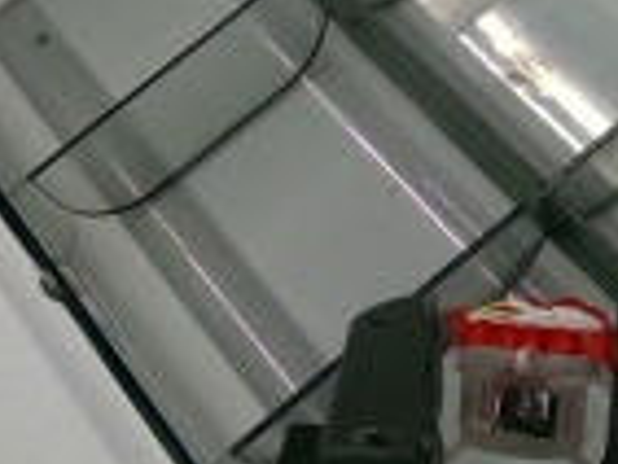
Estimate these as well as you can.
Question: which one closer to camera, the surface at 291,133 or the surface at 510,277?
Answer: the surface at 510,277

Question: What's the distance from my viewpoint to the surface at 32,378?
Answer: around 0.176 m

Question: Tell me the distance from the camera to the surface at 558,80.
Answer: around 0.168 m

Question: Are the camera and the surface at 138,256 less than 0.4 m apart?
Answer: yes

